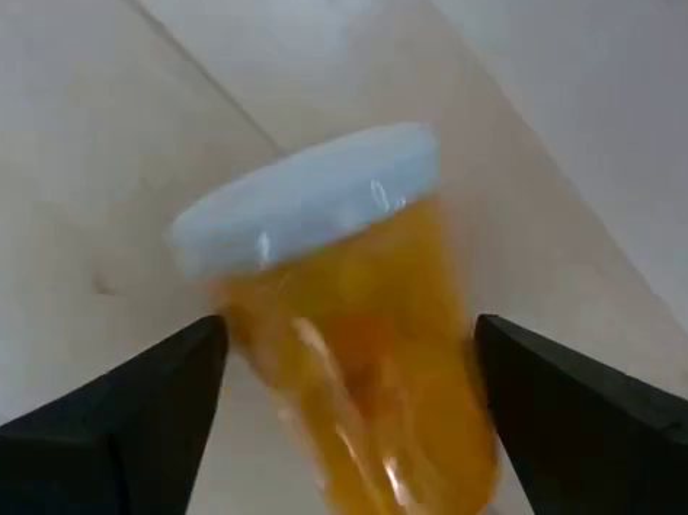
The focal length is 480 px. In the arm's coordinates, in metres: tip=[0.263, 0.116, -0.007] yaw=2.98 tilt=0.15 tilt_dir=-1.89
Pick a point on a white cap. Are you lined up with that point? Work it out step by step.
White cap: at (306, 201)
Going straight down, the gripper lands at: (353, 338)
Error right in the image ≈ -0.011 m
Error up in the image ≈ 0.033 m
Image right, in the arm's axes = (cos(yaw), sin(yaw)) = (cos(2.98), sin(2.98)) = (-0.987, 0.161)
Image up, in the arm's axes = (-sin(yaw), cos(yaw)) = (-0.161, -0.987)
Move = error right × image right + error up × image up = -0.011 × (-0.987, 0.161) + 0.033 × (-0.161, -0.987) = (0.006, -0.034) m
Target = tip + move = (0.263, 0.116) + (0.006, -0.034) = (0.269, 0.082) m
Distance to move = √(0.006² + (-0.034)²) = 0.035 m
Lined up (within 0.02 m)? 0.035 ≥ 0.02, so no
